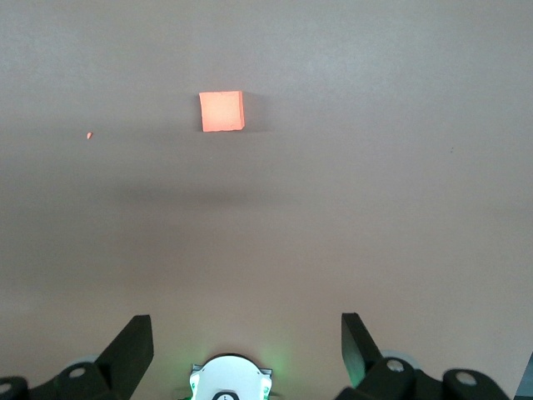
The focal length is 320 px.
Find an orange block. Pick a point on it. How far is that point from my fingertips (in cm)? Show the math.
Where the fingertips would meet: at (247, 318), depth ≈ 16.4 cm
Orange block: at (222, 108), depth ≈ 48.6 cm
Ahead = object depth − fingertip depth = 48.6 − 16.4 = 32.2 cm
Right of the fingertips ≈ -5.8 cm
Down from the fingertips ≈ -20.0 cm
Distance = √(ahead² + right² + down²) = √(32.2² + (-5.8)² + (-20.0)²) = 38.3 cm
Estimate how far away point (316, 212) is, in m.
0.611
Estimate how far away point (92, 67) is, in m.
0.535
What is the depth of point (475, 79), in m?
0.533
